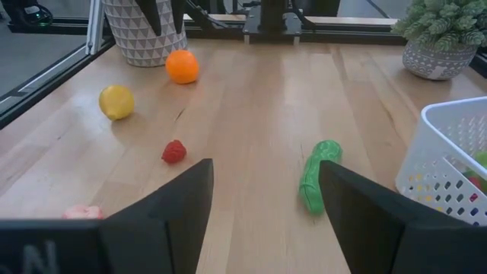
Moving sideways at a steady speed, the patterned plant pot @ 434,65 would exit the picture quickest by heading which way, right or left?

right

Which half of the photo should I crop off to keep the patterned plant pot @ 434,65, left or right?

left

